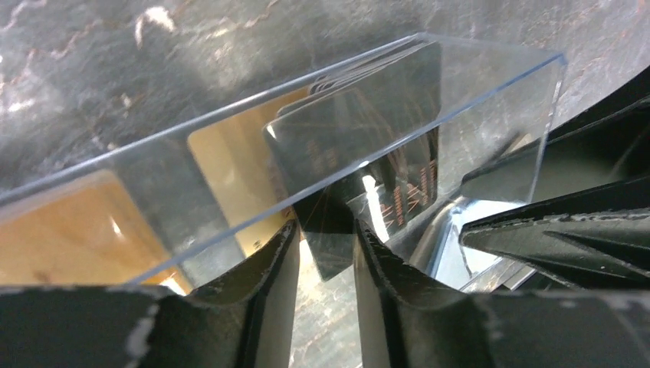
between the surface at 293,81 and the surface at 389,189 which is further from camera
surface at 389,189
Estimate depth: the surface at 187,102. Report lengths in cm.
11.0
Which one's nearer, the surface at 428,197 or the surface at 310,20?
surface at 310,20
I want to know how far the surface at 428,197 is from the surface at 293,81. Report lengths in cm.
9.4
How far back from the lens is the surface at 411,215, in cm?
17.5
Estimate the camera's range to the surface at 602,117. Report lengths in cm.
13.2
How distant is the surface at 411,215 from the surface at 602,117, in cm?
9.0
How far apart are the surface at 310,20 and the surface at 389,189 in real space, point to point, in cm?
8.0
